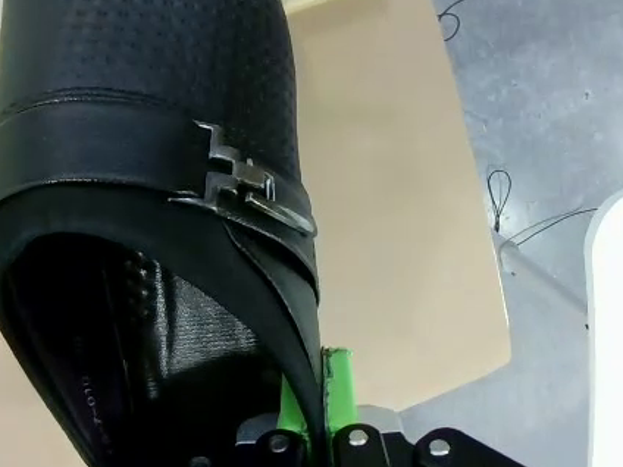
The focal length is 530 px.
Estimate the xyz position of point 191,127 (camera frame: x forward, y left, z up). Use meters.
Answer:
(0.108, 0.025, 0.022)

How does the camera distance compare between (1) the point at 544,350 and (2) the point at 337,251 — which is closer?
(2) the point at 337,251

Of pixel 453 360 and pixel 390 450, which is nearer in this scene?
pixel 390 450

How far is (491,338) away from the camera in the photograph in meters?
0.496

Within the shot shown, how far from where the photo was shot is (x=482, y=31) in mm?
1285

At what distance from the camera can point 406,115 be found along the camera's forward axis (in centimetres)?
40.2

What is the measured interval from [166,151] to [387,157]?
32.6 centimetres

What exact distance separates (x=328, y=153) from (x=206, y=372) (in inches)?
11.18

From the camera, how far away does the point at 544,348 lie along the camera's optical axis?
165.0cm

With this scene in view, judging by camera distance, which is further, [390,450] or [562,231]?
[562,231]

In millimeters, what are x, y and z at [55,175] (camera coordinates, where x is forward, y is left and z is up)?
(91, 48, 10)

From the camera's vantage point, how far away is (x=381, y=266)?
0.446 m

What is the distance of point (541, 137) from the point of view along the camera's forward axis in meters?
1.413

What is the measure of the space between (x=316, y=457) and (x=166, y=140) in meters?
0.071

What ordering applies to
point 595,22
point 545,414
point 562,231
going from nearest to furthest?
point 595,22 → point 562,231 → point 545,414

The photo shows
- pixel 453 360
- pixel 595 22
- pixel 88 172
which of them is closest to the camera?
pixel 88 172

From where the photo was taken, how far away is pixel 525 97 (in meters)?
1.366

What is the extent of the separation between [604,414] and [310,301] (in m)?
0.625

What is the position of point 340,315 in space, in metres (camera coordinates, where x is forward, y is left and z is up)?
(0.456, -0.024, -0.070)

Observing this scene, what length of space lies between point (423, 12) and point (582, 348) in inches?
65.78

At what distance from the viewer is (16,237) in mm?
90

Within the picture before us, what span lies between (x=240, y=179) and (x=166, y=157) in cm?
1.7

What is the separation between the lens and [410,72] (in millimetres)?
390
